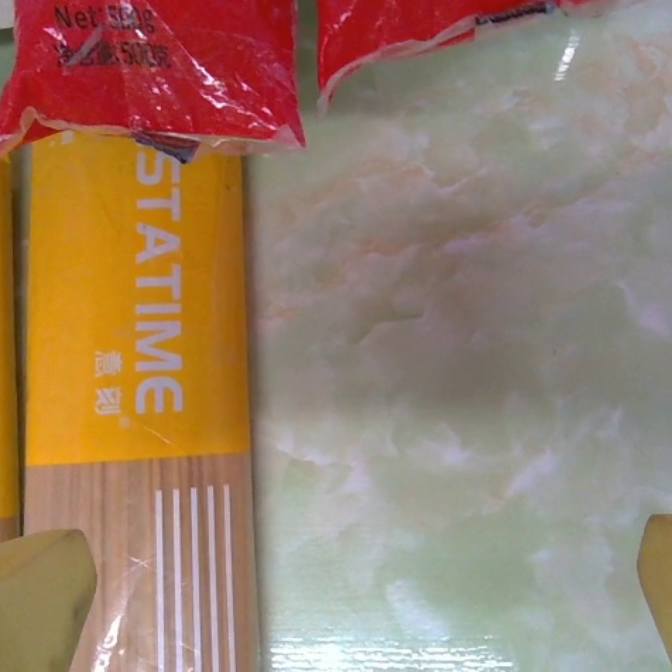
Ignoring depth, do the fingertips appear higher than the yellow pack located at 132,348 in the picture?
No
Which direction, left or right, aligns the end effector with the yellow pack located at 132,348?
Left
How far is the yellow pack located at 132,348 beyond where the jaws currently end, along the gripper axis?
Roughly 0.102m
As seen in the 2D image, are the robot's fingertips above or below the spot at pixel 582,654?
Above
